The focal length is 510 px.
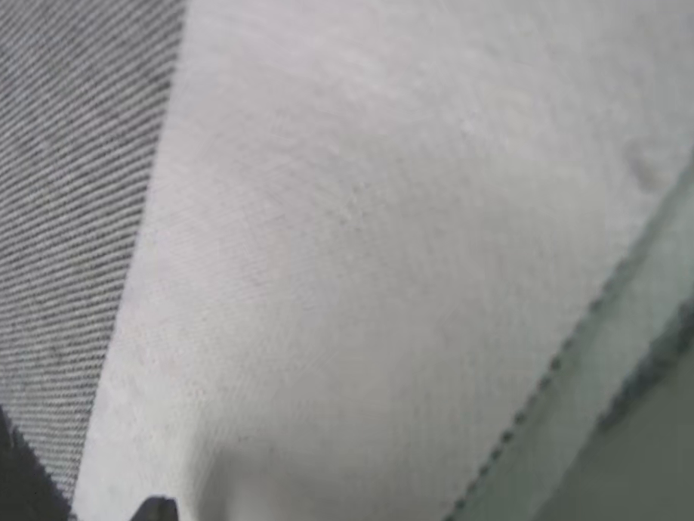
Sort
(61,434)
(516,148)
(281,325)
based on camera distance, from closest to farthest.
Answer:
1. (516,148)
2. (281,325)
3. (61,434)

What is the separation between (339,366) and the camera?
0.088m

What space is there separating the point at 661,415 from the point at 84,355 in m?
0.108

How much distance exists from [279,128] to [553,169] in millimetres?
35

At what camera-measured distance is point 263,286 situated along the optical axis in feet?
0.285

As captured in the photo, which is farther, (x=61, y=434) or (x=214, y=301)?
(x=61, y=434)

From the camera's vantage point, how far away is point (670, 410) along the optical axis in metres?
0.078

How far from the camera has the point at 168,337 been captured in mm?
101

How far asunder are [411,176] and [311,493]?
60mm

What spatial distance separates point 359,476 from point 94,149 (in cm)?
7.6

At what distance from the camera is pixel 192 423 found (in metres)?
0.106

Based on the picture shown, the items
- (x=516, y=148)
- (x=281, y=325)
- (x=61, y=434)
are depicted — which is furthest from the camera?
(x=61, y=434)

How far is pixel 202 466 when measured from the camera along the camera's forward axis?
108 millimetres

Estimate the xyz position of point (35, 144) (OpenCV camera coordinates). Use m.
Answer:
(-0.072, -0.025, 0.103)

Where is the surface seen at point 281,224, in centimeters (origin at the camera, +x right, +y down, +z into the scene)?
(-1.1, -0.5, 8.1)

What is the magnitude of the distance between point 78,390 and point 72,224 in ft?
0.139

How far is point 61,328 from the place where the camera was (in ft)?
0.381

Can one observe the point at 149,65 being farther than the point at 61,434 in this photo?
No

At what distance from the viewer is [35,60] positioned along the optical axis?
98 millimetres

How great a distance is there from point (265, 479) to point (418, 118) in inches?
2.79

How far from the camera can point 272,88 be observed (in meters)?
0.073

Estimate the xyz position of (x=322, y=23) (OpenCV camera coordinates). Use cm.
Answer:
(-0.3, -3.0, 6.8)
